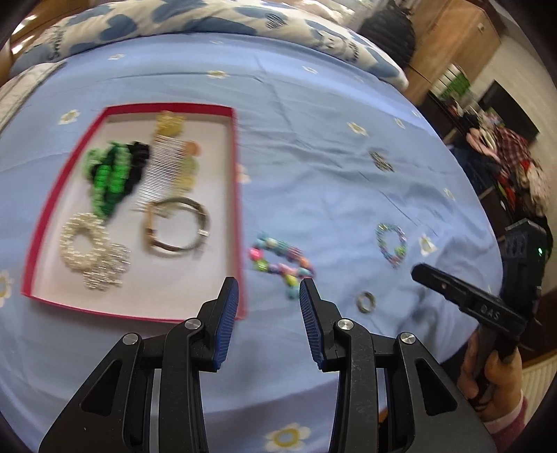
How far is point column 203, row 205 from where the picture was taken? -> 21.5 centimetres
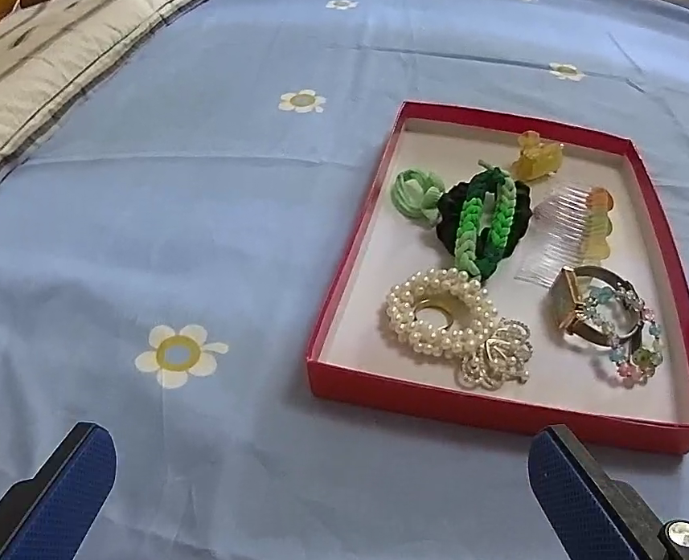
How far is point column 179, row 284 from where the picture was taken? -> 30.0 centimetres
